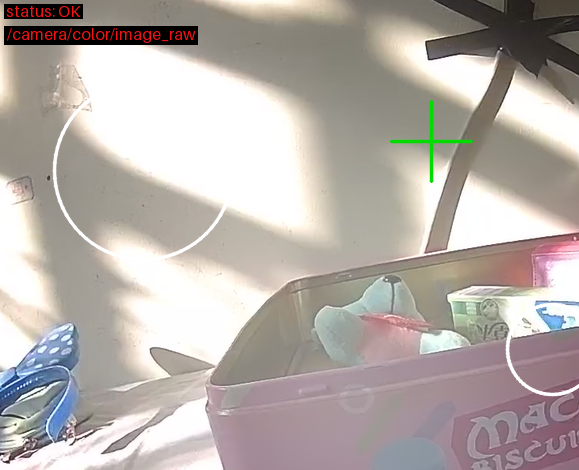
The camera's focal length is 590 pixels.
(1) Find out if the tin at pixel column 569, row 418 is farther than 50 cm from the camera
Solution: no
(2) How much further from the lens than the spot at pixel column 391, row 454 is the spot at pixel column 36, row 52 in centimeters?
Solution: 33.5
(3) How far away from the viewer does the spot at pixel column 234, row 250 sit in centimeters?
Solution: 54.4
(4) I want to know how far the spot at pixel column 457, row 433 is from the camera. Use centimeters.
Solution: 20.9
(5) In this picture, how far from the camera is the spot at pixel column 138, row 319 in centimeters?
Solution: 56.7
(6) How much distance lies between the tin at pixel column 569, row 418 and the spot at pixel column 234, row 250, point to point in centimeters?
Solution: 38.1
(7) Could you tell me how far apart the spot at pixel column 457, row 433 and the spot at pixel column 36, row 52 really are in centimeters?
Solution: 54.5
